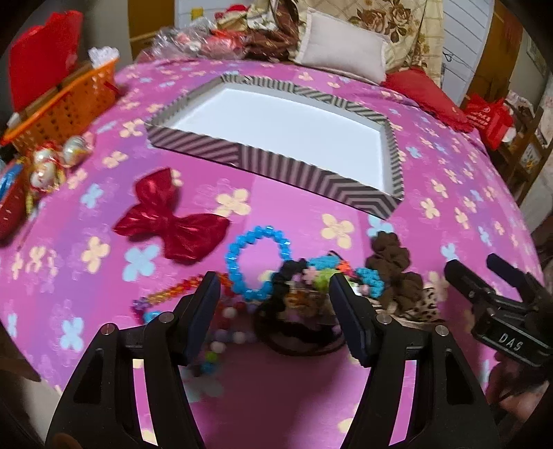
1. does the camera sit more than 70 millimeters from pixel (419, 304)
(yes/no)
yes
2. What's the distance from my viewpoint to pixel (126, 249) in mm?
approx. 169 millimeters
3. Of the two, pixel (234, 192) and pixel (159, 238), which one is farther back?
pixel (234, 192)
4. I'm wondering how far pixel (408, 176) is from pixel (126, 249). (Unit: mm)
approx. 379 millimeters
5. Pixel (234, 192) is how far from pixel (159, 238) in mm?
approx. 89 millimeters
